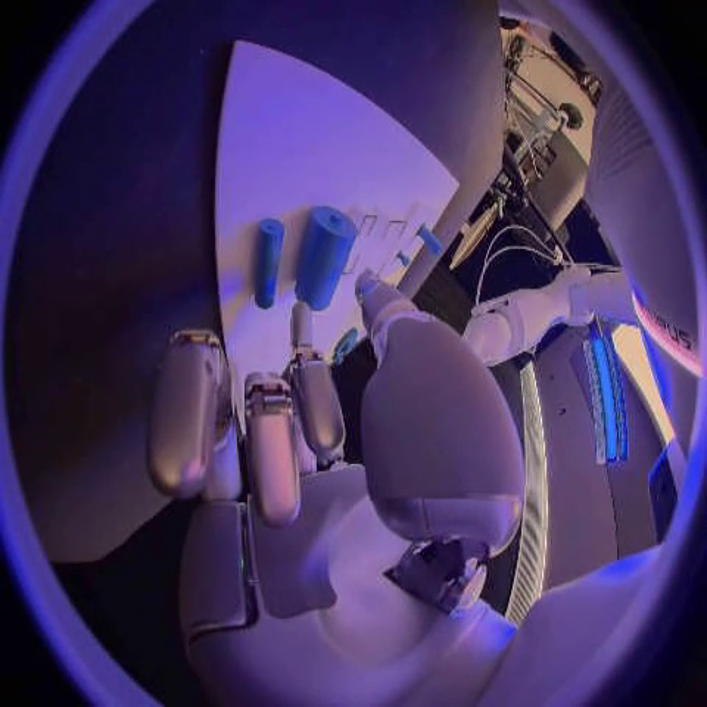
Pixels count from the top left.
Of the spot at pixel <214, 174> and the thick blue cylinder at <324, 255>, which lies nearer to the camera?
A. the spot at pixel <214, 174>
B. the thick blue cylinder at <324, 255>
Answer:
A
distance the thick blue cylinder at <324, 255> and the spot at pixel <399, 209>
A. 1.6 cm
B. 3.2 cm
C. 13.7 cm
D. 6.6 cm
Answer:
C
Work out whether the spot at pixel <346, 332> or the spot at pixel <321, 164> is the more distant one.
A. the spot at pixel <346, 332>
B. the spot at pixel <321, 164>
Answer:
A
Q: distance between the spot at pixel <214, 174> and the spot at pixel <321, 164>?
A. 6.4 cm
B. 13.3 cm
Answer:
A
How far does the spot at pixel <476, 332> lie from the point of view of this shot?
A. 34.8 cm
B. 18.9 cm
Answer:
A
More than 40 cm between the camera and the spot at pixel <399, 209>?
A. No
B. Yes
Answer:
A
